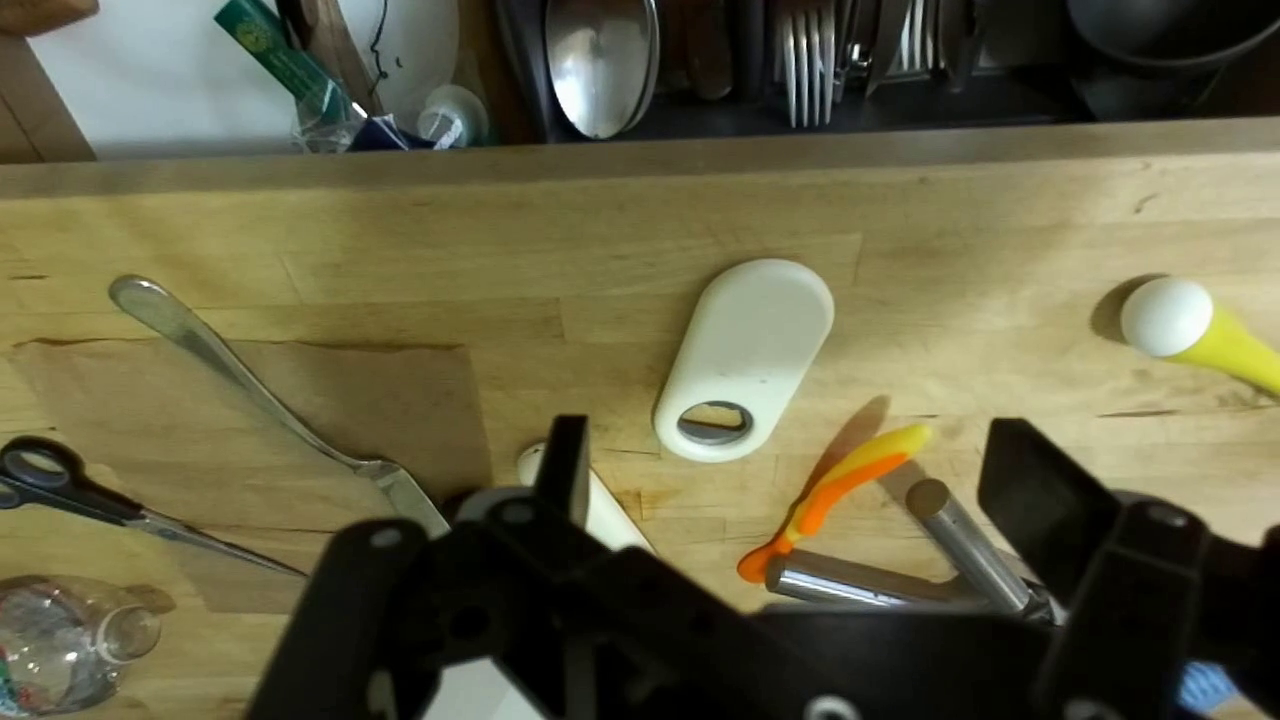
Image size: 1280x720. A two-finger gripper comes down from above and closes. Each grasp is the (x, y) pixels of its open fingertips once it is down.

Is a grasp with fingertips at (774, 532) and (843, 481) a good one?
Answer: No

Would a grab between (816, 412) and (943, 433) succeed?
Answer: Yes

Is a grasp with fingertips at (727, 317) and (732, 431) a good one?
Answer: No

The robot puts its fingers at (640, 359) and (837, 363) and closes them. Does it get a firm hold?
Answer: Yes

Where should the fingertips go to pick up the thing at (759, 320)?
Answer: [[632, 346], [834, 387]]

